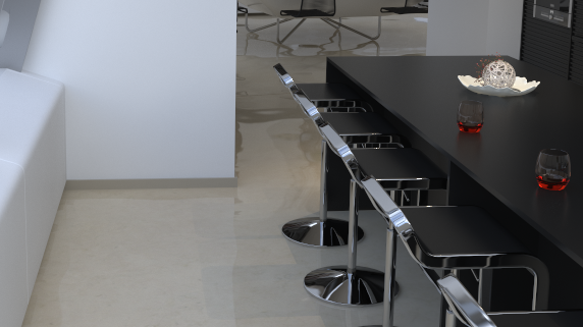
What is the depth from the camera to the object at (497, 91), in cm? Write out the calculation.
Edges: (459, 81), (540, 83)
Physical span across the view: about 35.8 cm
Span in the image = sqrt((540 - 459)^2 + (83 - 81)^2) = 81 px
Focal length: about 900 px
Depth = focal length * physical span / span in the image = 900 * 35.8 / 81 = 397.8 cm
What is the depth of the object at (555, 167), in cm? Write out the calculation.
Edges: (552, 148), (552, 190)
Physical span across the view: about 12.0 cm
Span in the image = 190 - 148 = 42 px
Depth = focal length * physical span / span in the image = 900 * 12.0 / 42 = 257.1 cm
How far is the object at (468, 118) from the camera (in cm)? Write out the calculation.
Edges: (470, 100), (470, 132)
Physical span across the view: about 11.7 cm
Span in the image = 132 - 100 = 32 px
Depth = focal length * physical span / span in the image = 900 * 11.7 / 32 = 329.1 cm
